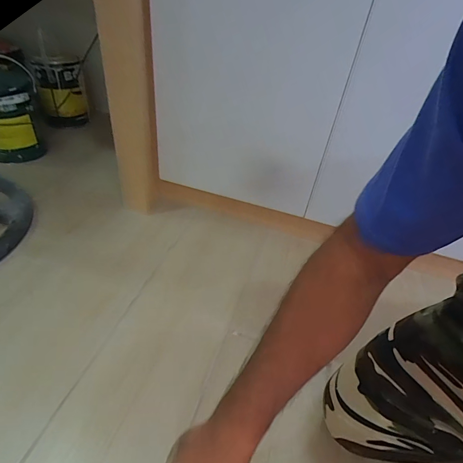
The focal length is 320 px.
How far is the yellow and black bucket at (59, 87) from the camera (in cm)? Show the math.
Endpoints: (53, 57), (67, 127)
Actual size ~ 23.0 cm
Size in pixels = sqrt((67 - 53)**2 + (127 - 57)**2) = 71 px
Depth = focal length * actual size / size in pixels = 320 * 23.0 / 71 = 103.7 cm
